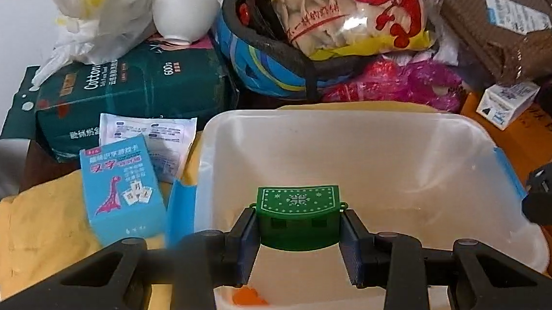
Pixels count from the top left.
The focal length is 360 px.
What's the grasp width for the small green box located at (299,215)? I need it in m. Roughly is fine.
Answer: Around 0.03 m
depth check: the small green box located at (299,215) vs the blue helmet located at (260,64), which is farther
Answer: The blue helmet
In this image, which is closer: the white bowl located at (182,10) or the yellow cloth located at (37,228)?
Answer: The yellow cloth
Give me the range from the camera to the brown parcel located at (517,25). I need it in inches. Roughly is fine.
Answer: Around 17 in
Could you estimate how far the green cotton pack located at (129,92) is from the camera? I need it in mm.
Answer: Around 402 mm
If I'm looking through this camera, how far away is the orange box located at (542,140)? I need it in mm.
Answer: Around 405 mm
